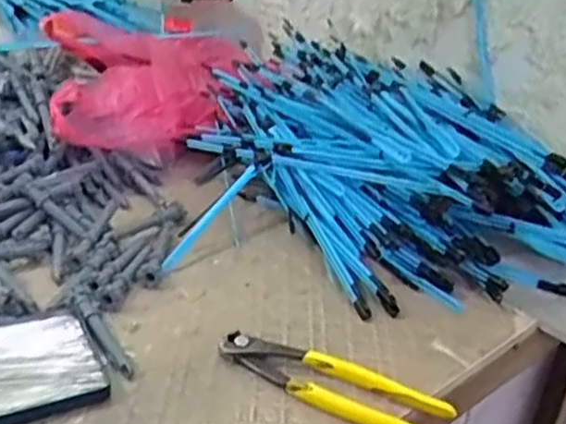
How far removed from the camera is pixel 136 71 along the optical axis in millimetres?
795

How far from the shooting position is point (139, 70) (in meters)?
0.792

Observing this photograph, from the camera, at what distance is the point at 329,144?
73.8 cm

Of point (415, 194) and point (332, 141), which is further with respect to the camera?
point (332, 141)

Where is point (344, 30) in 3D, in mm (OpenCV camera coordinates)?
(85, -253, 1011)

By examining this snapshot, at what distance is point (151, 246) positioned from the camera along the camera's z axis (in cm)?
65.6

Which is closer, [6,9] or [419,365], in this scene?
[419,365]

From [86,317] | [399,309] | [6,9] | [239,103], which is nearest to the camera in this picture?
[86,317]

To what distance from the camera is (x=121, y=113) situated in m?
0.793

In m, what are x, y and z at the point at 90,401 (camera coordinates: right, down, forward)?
(-0.130, 0.128, 0.479)

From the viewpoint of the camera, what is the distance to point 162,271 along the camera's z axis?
24.49 inches

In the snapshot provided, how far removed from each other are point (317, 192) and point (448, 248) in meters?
0.132

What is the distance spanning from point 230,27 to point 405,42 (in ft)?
1.066

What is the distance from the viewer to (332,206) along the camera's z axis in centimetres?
67.9

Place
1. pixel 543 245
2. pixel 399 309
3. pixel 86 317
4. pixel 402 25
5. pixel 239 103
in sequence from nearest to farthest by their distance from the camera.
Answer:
1. pixel 86 317
2. pixel 399 309
3. pixel 543 245
4. pixel 239 103
5. pixel 402 25

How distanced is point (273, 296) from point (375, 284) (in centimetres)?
8.8

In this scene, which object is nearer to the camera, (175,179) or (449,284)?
(449,284)

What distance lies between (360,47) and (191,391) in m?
0.634

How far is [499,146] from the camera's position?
68.0 centimetres

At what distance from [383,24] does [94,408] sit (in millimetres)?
665

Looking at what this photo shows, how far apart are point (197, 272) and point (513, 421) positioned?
1.660 feet

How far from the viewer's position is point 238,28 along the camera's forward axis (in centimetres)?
114.4

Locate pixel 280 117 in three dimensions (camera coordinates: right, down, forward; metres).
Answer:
(-0.003, -0.103, 0.792)
